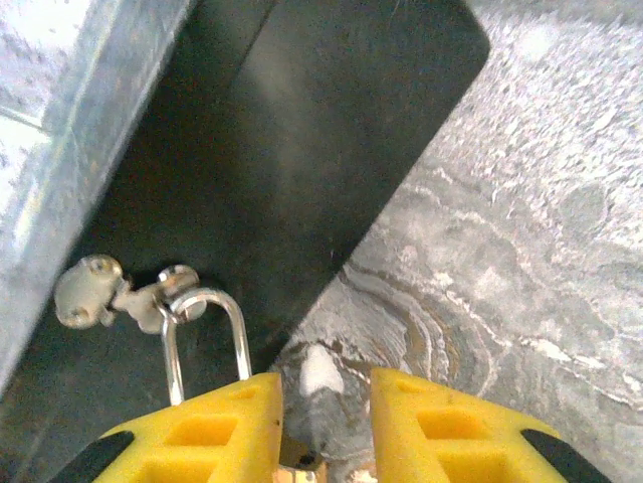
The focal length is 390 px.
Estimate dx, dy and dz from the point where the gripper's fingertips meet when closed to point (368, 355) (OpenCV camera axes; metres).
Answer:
(0.014, 0.002, 0.036)

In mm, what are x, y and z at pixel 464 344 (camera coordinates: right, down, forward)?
(39, 28, 108)

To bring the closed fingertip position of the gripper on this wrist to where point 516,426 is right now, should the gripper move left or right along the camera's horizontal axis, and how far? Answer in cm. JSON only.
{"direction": "right", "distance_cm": 3.1}

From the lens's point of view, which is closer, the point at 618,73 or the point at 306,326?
the point at 618,73

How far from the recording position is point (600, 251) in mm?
91

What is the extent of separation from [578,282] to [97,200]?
0.111 meters

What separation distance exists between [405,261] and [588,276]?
0.168 ft

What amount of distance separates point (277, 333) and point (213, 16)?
4.23 inches

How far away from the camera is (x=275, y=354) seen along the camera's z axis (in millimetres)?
156

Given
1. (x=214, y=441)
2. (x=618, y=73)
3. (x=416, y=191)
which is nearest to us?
(x=214, y=441)

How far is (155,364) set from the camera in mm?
117

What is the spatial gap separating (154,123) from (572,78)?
10.7 cm

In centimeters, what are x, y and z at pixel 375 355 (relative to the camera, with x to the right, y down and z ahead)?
(1.7, 3.7, 12.7)

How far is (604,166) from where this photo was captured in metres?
0.095

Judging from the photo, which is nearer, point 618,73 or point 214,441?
point 214,441

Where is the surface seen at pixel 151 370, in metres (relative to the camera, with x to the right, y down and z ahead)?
(-0.052, 0.039, 0.117)

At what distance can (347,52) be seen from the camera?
9.3 centimetres

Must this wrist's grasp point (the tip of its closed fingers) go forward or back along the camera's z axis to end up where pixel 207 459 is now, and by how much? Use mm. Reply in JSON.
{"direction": "back", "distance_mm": 35}

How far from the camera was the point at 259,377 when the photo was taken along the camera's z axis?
8.6 cm

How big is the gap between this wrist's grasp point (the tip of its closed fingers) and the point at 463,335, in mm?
42

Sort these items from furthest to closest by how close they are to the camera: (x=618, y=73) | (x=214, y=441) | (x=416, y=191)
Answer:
1. (x=416, y=191)
2. (x=618, y=73)
3. (x=214, y=441)

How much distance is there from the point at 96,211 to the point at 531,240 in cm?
10.6

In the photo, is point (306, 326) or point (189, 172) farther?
point (306, 326)

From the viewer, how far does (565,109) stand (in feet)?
0.343

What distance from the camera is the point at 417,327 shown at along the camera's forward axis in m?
0.119

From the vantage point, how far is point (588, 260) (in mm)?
92

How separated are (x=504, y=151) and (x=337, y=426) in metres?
0.101
